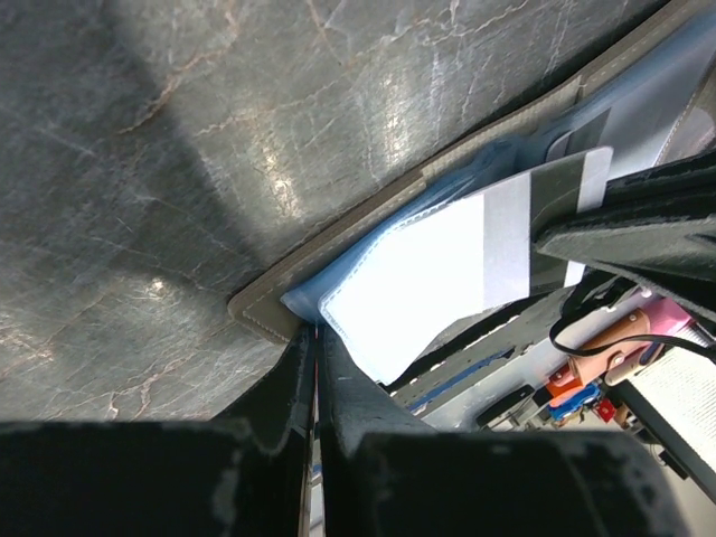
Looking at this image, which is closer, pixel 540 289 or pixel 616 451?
pixel 616 451

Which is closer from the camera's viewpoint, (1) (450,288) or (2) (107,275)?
(2) (107,275)

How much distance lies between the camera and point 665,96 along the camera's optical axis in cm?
14.1

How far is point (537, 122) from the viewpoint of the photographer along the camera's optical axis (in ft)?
0.41

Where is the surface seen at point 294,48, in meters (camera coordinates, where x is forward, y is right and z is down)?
(0.074, -0.010, -0.034)

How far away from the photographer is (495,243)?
0.479ft

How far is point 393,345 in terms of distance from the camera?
170 millimetres

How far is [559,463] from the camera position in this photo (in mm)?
33

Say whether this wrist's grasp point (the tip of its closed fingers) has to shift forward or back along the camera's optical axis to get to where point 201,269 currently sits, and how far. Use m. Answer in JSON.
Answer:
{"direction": "back", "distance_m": 0.047}

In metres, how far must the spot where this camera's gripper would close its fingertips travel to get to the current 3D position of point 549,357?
0.47

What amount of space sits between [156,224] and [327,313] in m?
0.06

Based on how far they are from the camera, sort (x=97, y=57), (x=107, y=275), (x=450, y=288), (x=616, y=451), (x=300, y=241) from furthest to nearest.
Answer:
1. (x=450, y=288)
2. (x=300, y=241)
3. (x=107, y=275)
4. (x=97, y=57)
5. (x=616, y=451)

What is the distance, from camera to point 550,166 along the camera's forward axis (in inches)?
4.85

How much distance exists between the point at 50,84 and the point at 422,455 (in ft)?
0.20

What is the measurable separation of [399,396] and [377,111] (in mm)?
232

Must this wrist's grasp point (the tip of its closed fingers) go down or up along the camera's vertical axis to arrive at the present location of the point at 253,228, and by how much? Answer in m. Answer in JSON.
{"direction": "up", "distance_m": 0.027}

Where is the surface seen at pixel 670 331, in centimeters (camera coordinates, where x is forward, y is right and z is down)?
(61.4, 37.8, 7.7)

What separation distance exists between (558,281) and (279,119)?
0.413ft

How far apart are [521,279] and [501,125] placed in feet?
0.20

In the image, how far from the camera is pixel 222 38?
0.07 m

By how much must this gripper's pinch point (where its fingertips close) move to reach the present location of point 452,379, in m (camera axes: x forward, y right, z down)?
(0.190, 0.078, 0.058)

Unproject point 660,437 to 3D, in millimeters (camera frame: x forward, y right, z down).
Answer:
(3778, 2263, 1275)

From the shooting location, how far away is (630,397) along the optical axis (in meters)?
3.94

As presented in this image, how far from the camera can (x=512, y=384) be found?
54.8cm

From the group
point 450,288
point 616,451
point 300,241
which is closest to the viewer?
point 616,451

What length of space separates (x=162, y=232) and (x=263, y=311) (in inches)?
1.64
